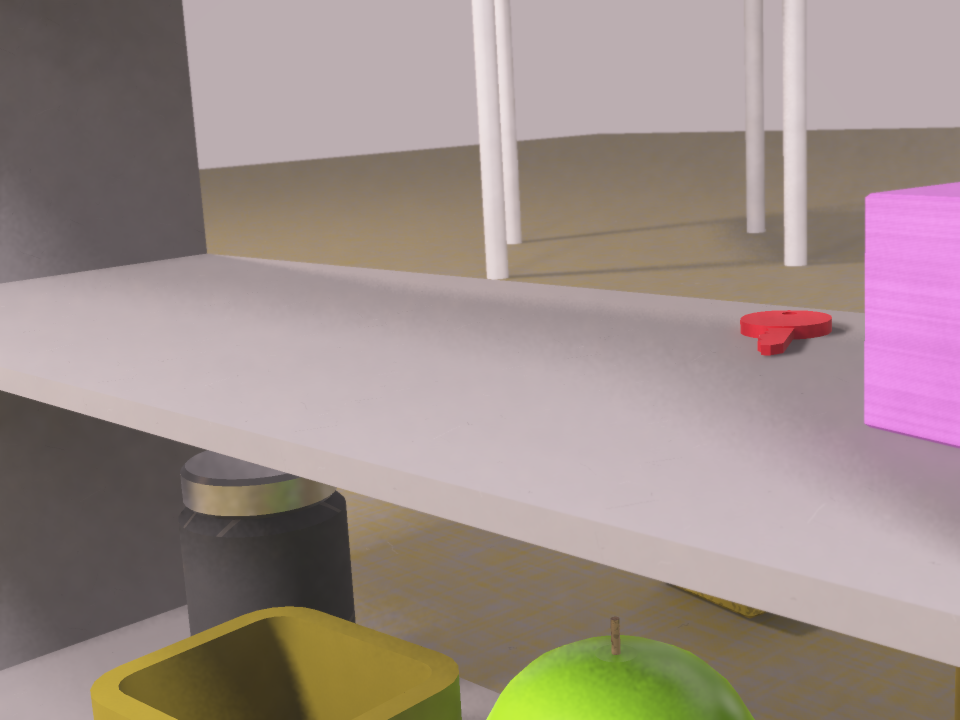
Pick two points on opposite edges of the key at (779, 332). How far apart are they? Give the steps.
Actual size: about 2.3 cm
Opposite edges: (740, 332), (830, 332)
Apparent size = 830 - 740 = 90 px
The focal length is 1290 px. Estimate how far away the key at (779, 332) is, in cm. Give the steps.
Depth = focal length * actual size / apparent size = 1290 * 2.3 / 90 = 33.0 cm
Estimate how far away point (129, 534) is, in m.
0.581
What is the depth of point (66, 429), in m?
0.554
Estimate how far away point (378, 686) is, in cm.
40.0
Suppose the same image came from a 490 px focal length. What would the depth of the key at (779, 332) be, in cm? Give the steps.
Depth = focal length * actual size / apparent size = 490 * 2.3 / 90 = 12.5 cm
